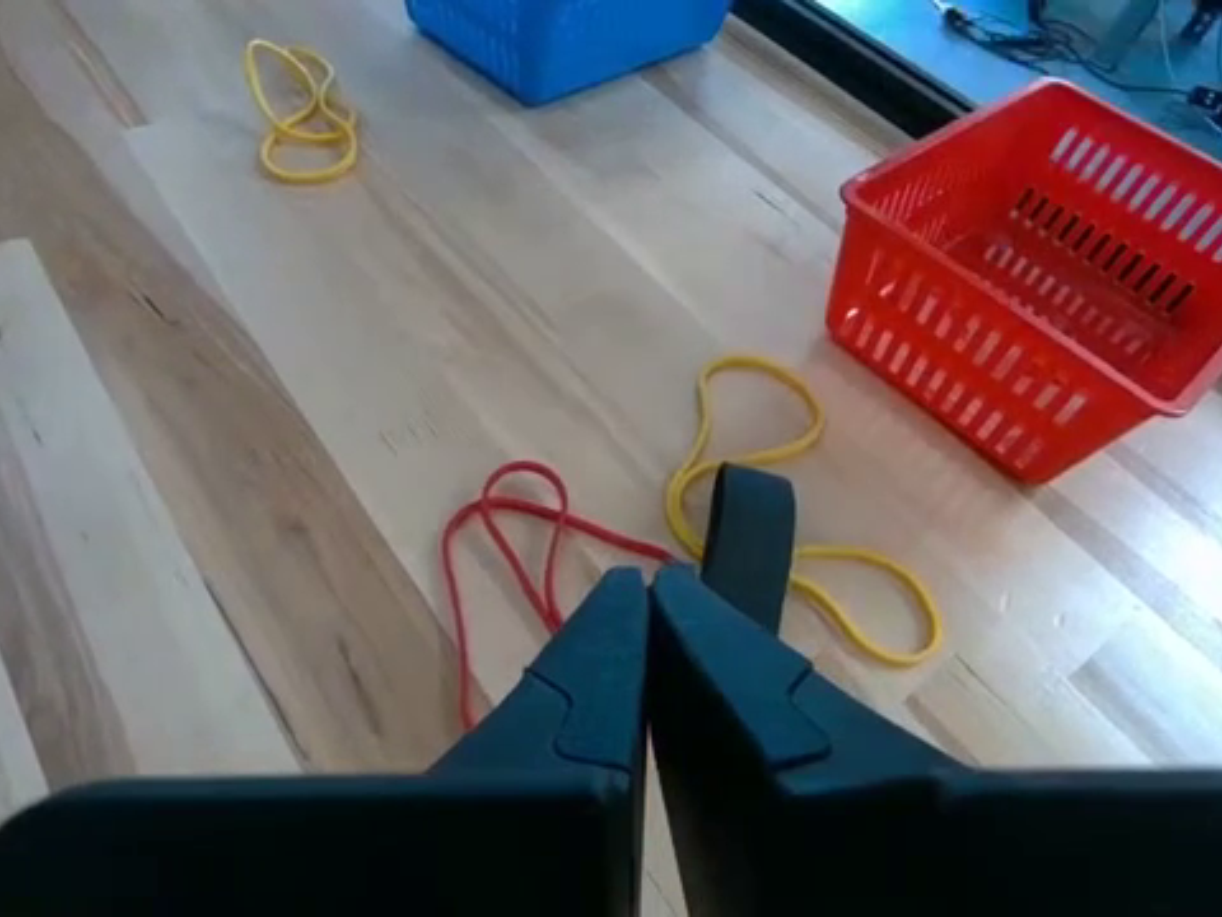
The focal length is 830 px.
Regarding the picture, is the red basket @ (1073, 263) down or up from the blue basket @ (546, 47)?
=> down
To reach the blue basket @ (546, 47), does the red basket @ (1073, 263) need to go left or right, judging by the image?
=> left
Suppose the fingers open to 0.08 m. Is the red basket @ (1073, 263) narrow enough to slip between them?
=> No.
